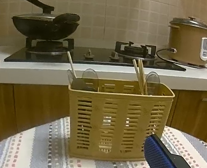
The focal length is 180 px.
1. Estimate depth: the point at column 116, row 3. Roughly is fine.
Estimated at 106 cm.
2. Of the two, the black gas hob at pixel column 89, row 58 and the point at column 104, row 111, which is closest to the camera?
It's the point at column 104, row 111.
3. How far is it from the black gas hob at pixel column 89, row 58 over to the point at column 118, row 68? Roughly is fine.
They're about 13 cm apart.
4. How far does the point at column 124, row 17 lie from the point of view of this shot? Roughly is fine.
About 110 cm from the camera.
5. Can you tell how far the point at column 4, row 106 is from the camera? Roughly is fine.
I'd estimate 54 cm.
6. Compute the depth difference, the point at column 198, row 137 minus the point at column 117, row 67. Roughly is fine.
It's 16 cm farther away.
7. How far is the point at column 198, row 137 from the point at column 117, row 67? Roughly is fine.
Somewhere around 56 cm.
